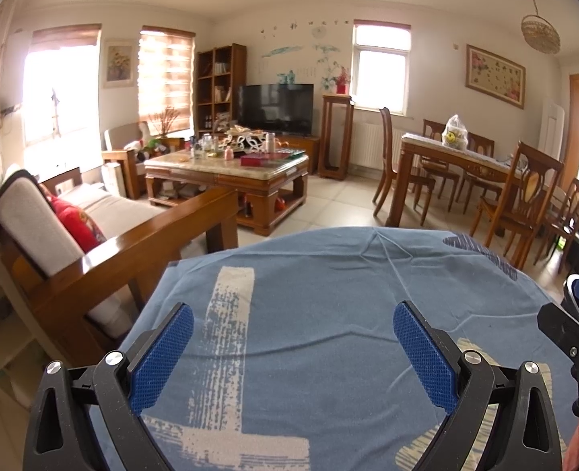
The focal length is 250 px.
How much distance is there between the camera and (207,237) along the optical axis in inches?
39.82

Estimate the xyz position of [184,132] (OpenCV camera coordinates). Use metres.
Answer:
(-1.698, -1.666, 3.536)

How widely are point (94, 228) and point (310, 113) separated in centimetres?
305.6

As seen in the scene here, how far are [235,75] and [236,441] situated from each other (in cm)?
423.3

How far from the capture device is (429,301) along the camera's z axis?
0.785ft

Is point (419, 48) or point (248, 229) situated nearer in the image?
point (248, 229)

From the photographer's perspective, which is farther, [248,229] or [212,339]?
[248,229]

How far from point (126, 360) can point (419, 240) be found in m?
0.39

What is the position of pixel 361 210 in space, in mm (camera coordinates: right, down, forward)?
(686, -243, 2298)

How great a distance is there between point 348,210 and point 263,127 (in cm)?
202.7

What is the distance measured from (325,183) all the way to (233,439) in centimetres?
295.8

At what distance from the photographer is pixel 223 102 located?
3.52 metres

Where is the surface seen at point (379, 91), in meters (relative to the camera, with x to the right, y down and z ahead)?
(1.231, -1.988, 2.855)

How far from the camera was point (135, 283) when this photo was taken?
2.073 feet

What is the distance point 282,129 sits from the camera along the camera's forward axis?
3347 mm

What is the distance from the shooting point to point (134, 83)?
8.382 feet

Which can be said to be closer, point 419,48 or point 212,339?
point 212,339

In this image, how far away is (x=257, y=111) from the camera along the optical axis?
3.39 metres

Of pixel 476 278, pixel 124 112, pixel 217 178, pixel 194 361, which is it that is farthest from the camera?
pixel 124 112

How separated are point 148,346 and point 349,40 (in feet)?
12.66

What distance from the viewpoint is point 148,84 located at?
276.2cm

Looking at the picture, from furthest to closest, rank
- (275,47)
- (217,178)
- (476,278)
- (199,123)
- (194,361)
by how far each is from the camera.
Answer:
1. (199,123)
2. (275,47)
3. (217,178)
4. (476,278)
5. (194,361)

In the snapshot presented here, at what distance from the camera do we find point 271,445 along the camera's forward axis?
0.12 m
